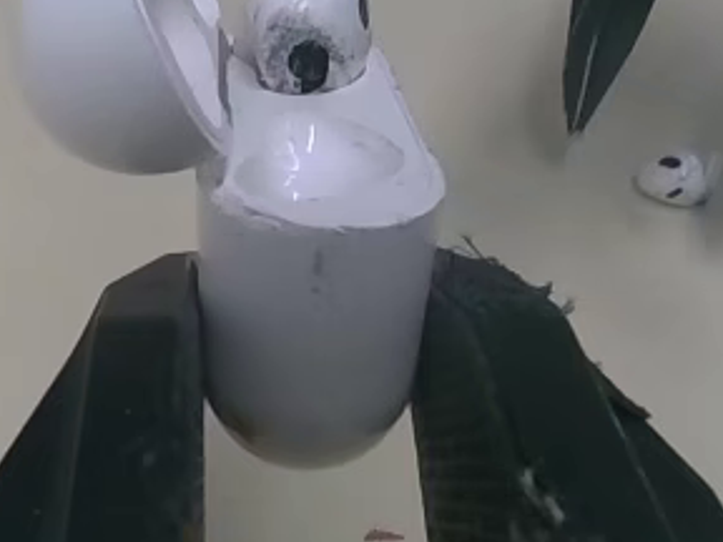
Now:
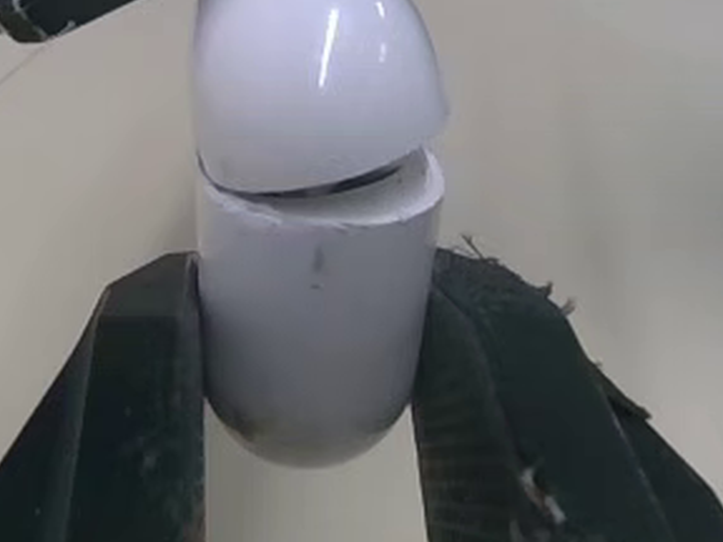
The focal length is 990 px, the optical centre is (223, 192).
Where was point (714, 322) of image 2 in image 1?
out of view
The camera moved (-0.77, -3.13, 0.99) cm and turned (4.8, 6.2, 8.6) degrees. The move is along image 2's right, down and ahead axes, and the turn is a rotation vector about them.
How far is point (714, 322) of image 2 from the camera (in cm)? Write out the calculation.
Match in image 1: out of view, so can't triangulate
Depth: about 27.3 cm
